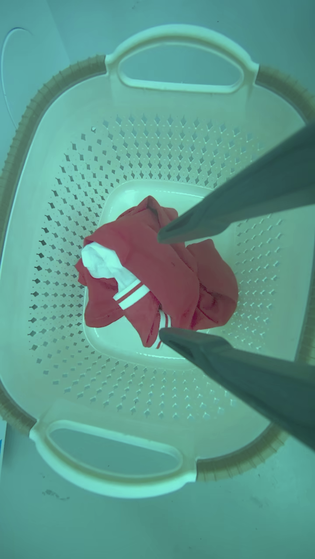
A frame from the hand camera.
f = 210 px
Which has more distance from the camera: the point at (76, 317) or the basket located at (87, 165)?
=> The point at (76, 317).
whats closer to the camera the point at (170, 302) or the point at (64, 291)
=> The point at (170, 302).
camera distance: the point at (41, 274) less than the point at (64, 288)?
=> Yes.
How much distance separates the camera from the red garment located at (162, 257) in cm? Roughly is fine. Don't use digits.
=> Twenty-two centimetres.
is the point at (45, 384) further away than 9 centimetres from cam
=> Yes.
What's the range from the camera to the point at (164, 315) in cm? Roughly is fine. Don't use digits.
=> Twenty-three centimetres.
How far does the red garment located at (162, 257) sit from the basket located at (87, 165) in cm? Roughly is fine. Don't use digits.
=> Fourteen centimetres.
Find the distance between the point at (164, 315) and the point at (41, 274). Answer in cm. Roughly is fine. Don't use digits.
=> Fourteen centimetres.
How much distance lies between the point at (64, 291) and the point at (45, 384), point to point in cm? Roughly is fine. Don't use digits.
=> Eleven centimetres.
